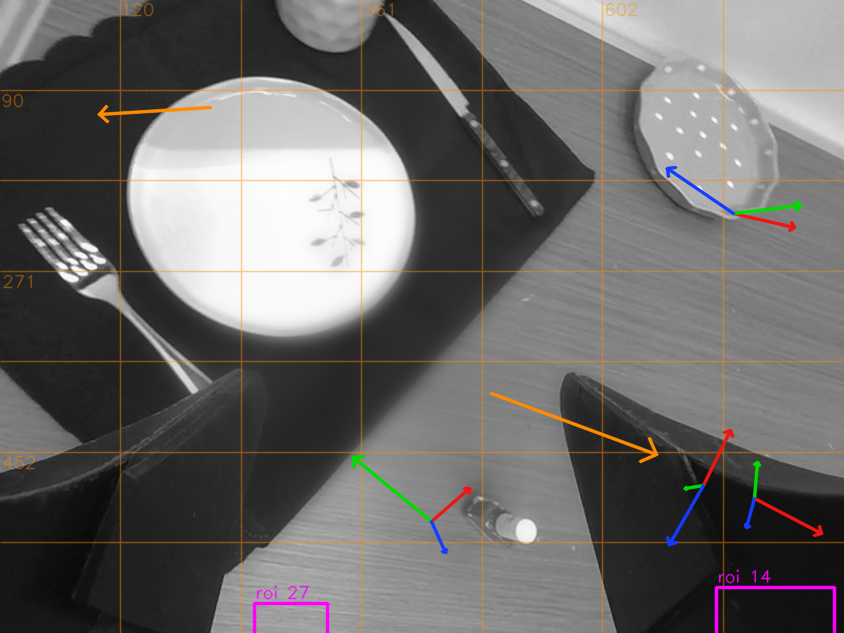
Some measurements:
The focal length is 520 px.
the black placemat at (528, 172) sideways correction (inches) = right: 4.1
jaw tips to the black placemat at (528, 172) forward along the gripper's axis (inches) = 13.0
